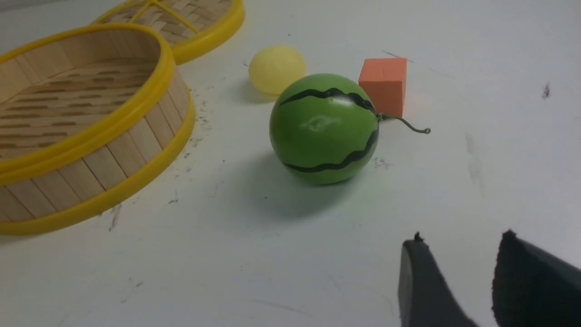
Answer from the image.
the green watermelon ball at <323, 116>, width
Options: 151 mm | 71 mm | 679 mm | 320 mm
71 mm
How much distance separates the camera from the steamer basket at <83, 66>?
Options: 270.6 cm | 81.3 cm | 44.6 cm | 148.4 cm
44.6 cm
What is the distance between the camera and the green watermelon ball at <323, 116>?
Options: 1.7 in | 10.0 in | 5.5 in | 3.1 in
10.0 in
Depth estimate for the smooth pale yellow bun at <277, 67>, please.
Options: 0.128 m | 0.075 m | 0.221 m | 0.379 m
0.379 m
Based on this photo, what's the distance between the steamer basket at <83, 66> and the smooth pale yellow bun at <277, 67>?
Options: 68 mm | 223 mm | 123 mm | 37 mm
223 mm
